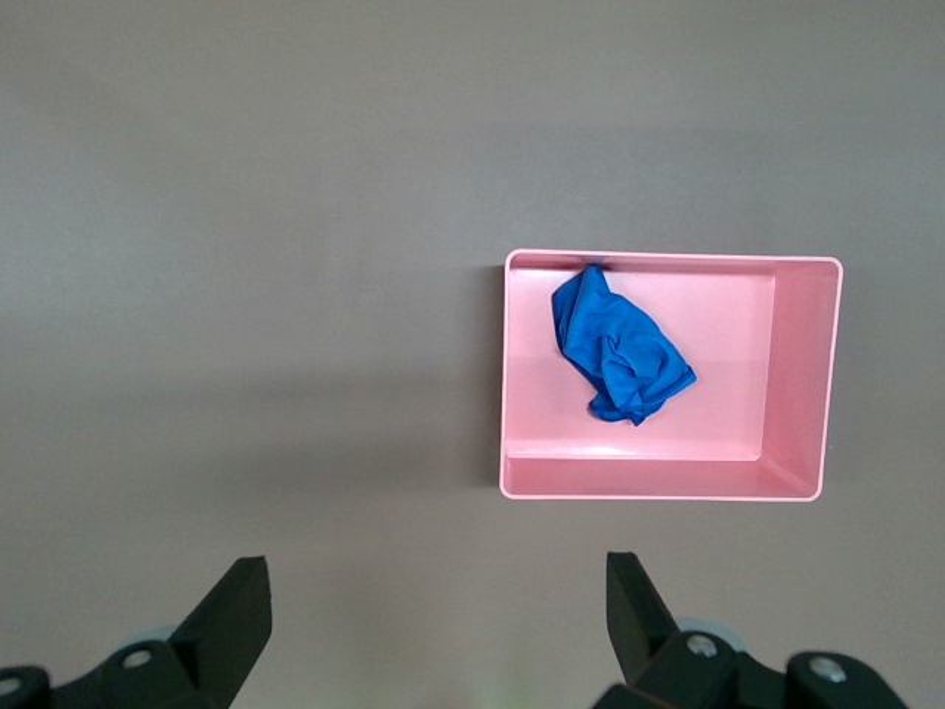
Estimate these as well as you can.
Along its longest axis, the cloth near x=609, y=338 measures 17 cm.
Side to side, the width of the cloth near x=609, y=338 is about 9 cm.
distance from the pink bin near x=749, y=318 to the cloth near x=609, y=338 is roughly 18 cm
